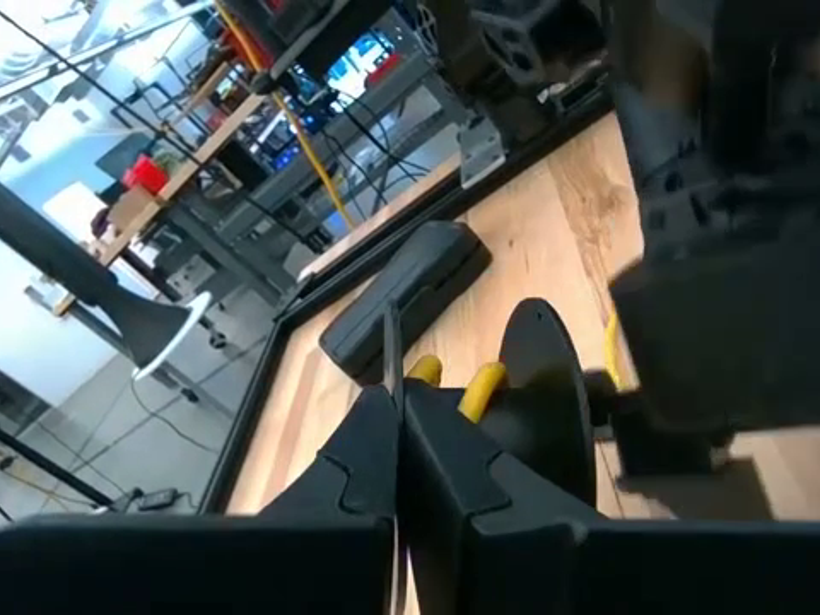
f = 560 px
Prompt: The black case @ (438, 263): nearer than 20 cm to the end effector's fingertips?
Response: no

